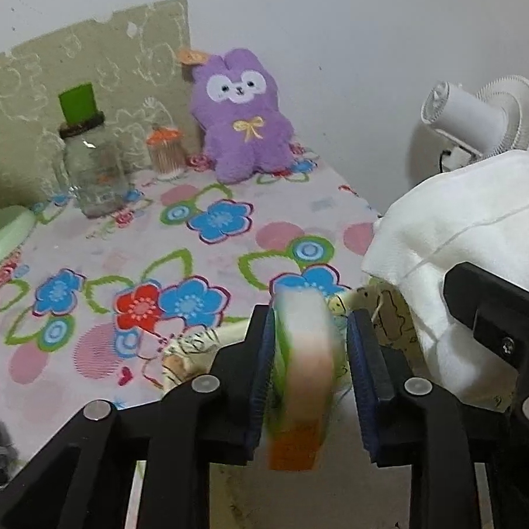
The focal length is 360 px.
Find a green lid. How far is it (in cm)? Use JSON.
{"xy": [77, 104], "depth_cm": 38.5}
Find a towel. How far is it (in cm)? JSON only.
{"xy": [490, 214], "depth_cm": 11.2}
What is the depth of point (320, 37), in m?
0.59
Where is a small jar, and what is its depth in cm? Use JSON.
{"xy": [165, 143], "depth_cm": 50.8}
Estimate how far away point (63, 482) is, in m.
0.04
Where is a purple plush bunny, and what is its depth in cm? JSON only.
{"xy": [233, 104], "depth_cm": 49.1}
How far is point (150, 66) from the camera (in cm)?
51.2
